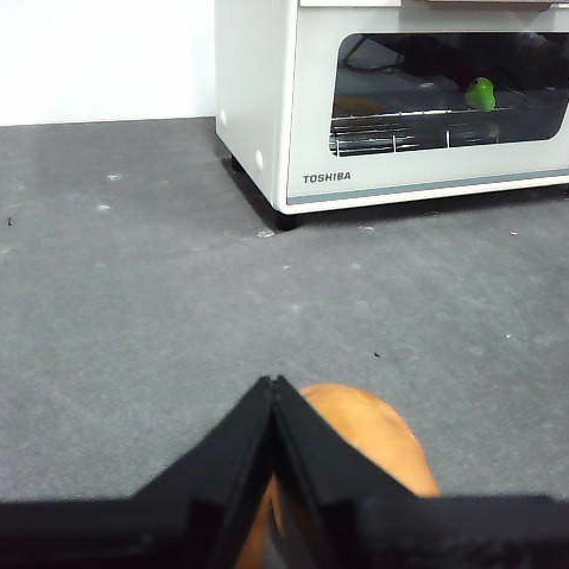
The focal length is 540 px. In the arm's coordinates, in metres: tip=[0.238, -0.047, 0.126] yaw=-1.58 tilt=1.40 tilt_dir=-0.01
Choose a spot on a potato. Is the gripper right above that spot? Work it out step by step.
Potato: pixel (370, 434)
Spot straight below the gripper: below the image
Gap right in the image ≈ 0.038 m
Gap up in the image ≈ 0.057 m
Image right, in the arm's axes = (cos(yaw), sin(yaw)) = (cos(-1.58), sin(-1.58)) = (-0.009, -1.000)
Image up, in the arm's axes = (-sin(yaw), cos(yaw)) = (1.000, -0.009)
Move = gap right × image right + gap up × image up = 0.038 × (-0.009, -1.000) + 0.057 × (1.000, -0.009) = (0.057, -0.039) m
New position = tip + move = (0.238, -0.047) + (0.057, -0.039) = (0.295, -0.086) m
Distance to move = √(0.057² + (-0.039)²) = 0.069 m
Lined up (within 0.02 m)? 0.069 ≥ 0.02, so no
